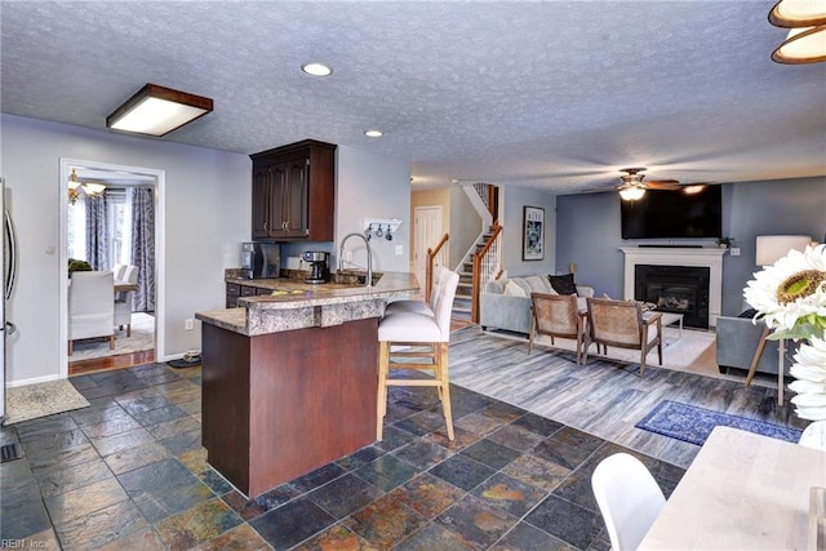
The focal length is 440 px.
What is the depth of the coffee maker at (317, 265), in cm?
460.5
